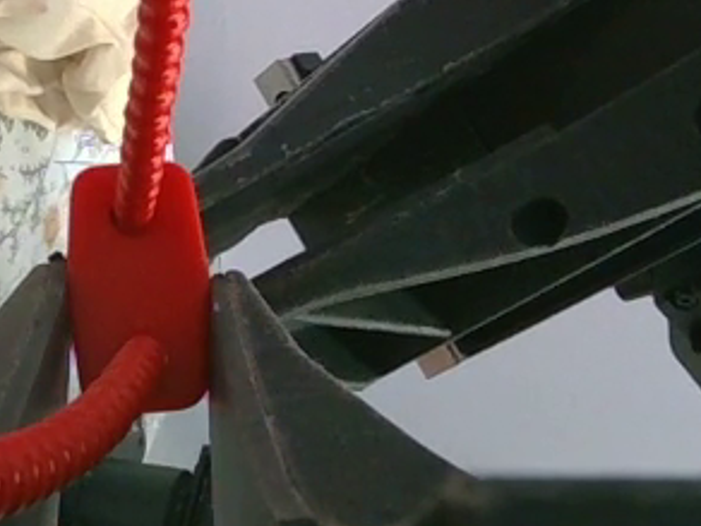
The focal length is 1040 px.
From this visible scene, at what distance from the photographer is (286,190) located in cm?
18.7

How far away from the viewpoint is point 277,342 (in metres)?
0.11

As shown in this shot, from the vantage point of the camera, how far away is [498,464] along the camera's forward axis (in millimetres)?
896

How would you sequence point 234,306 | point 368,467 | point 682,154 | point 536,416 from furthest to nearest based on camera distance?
point 536,416
point 682,154
point 234,306
point 368,467

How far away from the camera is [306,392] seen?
0.325 ft

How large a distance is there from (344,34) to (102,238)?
0.63 meters

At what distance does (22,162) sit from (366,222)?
1.184ft

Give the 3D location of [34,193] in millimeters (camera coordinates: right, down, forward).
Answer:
(-164, -35, 518)

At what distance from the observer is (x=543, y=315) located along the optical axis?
225mm

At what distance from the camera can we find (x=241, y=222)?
187 mm

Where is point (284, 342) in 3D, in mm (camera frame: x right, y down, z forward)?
(-8, 8, 114)

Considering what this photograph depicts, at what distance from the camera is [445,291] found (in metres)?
0.21

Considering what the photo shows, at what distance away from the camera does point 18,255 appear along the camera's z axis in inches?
19.77

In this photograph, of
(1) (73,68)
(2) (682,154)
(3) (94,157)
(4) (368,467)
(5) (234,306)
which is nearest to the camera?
(4) (368,467)

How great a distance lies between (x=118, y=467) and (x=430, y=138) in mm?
416

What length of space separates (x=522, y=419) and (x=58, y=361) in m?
0.78

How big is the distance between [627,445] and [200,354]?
77.7 centimetres

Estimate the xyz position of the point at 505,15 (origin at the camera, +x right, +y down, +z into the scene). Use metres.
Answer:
(0.026, -0.044, 0.185)

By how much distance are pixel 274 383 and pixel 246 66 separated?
0.68m

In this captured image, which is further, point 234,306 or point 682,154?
point 682,154

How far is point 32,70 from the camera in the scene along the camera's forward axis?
0.46 m

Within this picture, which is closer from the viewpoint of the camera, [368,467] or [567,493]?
[567,493]

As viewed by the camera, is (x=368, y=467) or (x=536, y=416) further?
(x=536, y=416)
